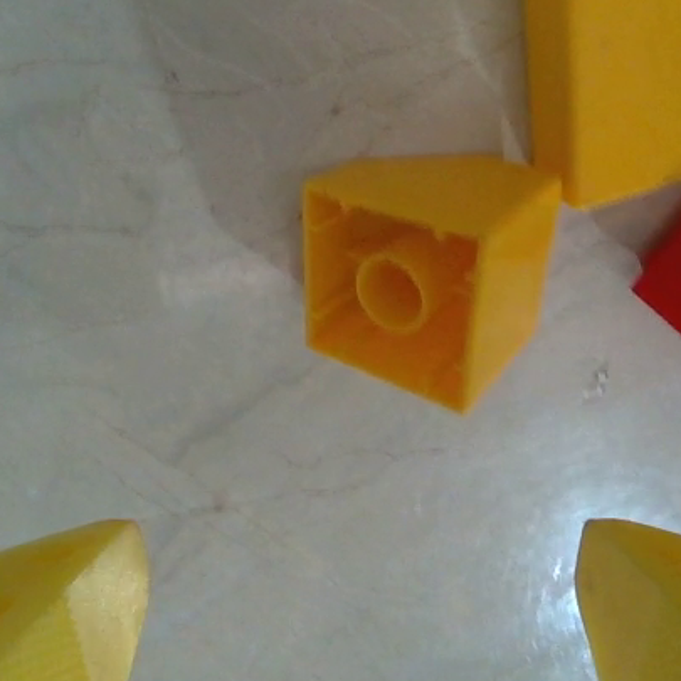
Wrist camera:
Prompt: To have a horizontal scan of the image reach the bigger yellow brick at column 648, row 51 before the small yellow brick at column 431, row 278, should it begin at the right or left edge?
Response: right

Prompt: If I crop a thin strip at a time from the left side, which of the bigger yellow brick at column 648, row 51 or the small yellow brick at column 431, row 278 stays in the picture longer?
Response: the bigger yellow brick

